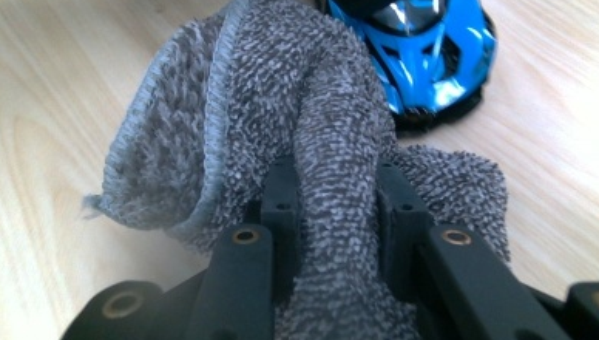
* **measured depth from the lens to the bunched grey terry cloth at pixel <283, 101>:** 7.8cm
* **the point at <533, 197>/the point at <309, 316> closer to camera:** the point at <309, 316>
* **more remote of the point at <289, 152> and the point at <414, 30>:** the point at <414, 30>
